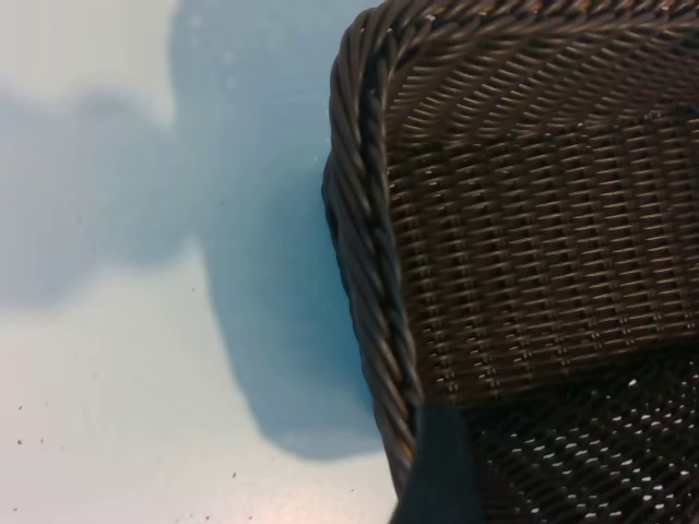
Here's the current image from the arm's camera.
The distance from the camera to the spot at (565, 116) comes out to 14.7 centimeters.
The front-to-back separation from the spot at (372, 204) back to the spot at (423, 114) is 2.9 centimeters.
Along the camera's viewing axis, the spot at (120, 252) is 12.7 centimeters out.
Taking depth into account, the spot at (371, 299) and the spot at (212, 26) are 8.0 centimeters apart.
